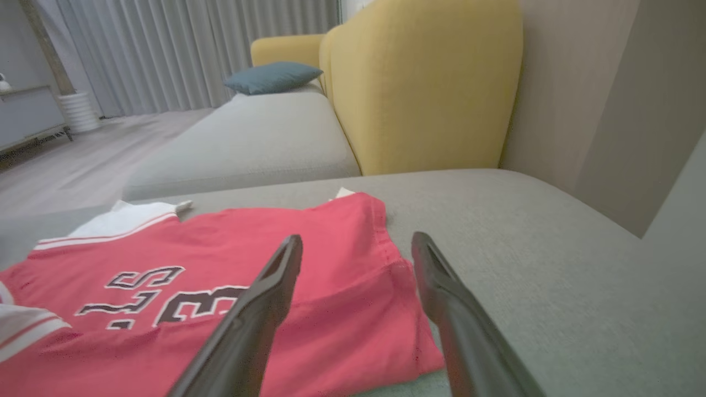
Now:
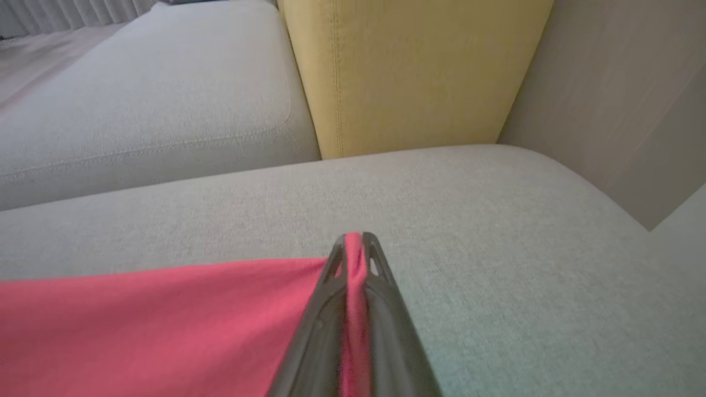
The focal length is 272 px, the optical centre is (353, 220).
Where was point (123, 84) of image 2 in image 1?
[235, 137]
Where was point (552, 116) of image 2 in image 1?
[529, 151]
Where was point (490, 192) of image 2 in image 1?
[479, 184]
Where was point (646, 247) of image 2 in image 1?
[582, 209]
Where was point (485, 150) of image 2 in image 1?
[480, 169]
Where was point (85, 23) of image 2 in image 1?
[169, 108]
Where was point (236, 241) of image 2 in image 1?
[330, 198]
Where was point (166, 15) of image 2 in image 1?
[248, 102]
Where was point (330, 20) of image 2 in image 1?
[378, 96]
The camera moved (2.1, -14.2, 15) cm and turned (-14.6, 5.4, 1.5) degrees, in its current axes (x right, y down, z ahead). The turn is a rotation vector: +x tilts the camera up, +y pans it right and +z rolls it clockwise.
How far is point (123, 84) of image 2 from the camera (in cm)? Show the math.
Match in image 1: (235, 137)
Lens distortion: too large to triangulate
Depth ≈ 46.6 cm
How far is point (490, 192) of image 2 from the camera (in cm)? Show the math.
Match in image 1: (479, 184)
Lens distortion: small
With the camera's turn undone = (479, 184) rotated by (14.6, -5.4, -1.5) degrees = (455, 109)
Shift in y = 109 - 192 = -83 px
Pixels from centre = 109 - 220 = -111 px
Depth = (focal length × move down - pixels from centre × move ahead) / shift = (272 × (-14.2) - (-111) × 15) / (-83) = (-3862.4 - (-1665)) / (-83) = -2197.4 / (-83) = 26.5 cm
